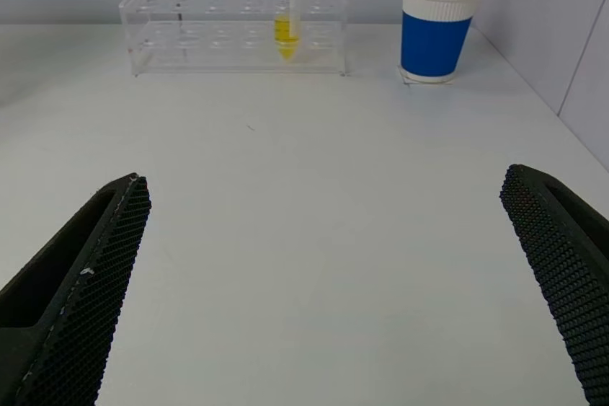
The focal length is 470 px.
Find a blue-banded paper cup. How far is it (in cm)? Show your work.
Pixel: (438, 16)
Edges: (402, 28), (467, 30)
Apparent size = √((467 − 402)² + (30 − 28)²) = 65 px
Actual size ≈ 6.3 cm
Depth = focal length × actual size / apparent size = 470 × 6.3 / 65 = 45.6 cm
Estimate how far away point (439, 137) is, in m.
0.416
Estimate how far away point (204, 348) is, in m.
0.249
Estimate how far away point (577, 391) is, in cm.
22.8
